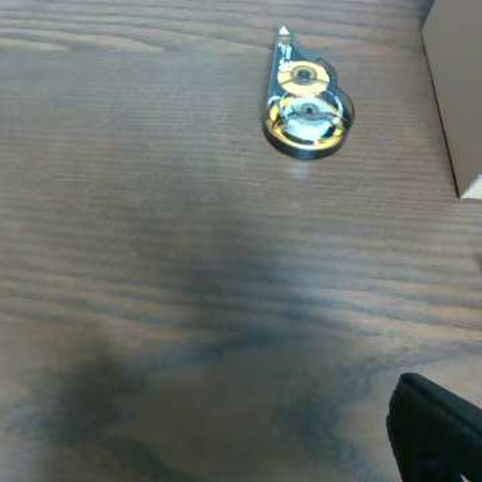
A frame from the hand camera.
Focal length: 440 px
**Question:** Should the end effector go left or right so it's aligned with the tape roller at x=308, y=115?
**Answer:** right

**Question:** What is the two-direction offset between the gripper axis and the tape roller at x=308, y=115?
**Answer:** right 65 mm, then up 31 mm

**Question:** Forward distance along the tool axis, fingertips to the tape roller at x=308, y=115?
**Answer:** roughly 163 mm

